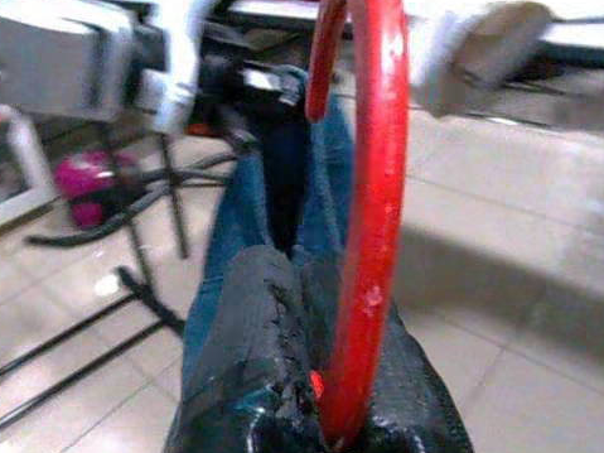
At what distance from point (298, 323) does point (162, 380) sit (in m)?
1.094

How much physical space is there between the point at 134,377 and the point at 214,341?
1.116 metres

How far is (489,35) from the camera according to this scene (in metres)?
0.563

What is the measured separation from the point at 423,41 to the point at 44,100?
47.5cm

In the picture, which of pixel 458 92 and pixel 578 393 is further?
pixel 578 393

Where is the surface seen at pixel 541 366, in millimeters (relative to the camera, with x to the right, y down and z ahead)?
(472, 277, 1027)

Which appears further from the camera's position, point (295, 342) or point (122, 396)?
point (122, 396)

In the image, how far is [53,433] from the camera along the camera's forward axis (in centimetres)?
98.1

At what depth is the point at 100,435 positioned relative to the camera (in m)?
0.970

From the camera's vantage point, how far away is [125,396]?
40.88 inches

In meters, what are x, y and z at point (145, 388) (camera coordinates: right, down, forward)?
(-0.336, 0.346, 1.052)

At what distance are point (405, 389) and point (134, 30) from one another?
267 millimetres

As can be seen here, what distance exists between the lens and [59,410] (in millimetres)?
1022

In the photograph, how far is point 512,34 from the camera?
0.566 m

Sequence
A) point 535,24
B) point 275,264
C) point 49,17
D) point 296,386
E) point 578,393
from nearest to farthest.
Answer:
point 296,386 → point 275,264 → point 49,17 → point 535,24 → point 578,393

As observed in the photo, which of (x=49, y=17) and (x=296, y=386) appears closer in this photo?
(x=296, y=386)

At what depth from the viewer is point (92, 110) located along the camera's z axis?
276 millimetres

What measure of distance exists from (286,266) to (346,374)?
1.13 inches

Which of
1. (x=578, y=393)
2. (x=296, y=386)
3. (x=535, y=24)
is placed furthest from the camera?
(x=578, y=393)

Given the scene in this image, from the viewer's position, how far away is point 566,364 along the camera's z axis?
3.361ft

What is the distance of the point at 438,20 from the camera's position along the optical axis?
588 millimetres

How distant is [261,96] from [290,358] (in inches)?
10.34

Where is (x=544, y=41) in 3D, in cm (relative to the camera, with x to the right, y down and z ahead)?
(26.6, -20.5, 58.3)
